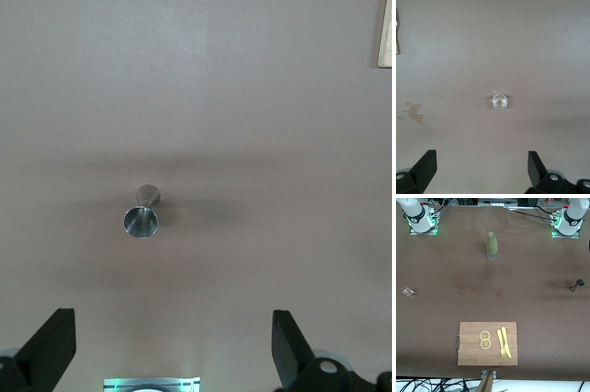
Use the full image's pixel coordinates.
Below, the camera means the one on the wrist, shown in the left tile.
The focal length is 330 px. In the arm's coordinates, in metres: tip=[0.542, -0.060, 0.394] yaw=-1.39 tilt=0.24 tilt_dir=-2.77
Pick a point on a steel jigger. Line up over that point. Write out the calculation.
Steel jigger: at (143, 217)
Going straight down, the gripper lands at: (178, 149)
Error right in the picture ~ -0.051 m
Error up in the picture ~ -0.072 m
Picture right, in the arm's axes = (cos(yaw), sin(yaw)) = (cos(-1.39), sin(-1.39)) = (0.180, -0.984)
Picture up, in the arm's axes = (-sin(yaw), cos(yaw)) = (0.984, 0.180)
Move = error right * picture right + error up * picture up = -0.051 * (0.180, -0.984) + (-0.072) * (0.984, 0.180) = (-0.080, 0.037) m
Target = tip + move = (0.542, -0.060) + (-0.080, 0.037) = (0.462, -0.023) m
Distance to move = sqrt((-0.080)**2 + 0.037**2) = 0.088 m
Lined up already (within 0.02 m)? 0.088 >= 0.02, so no
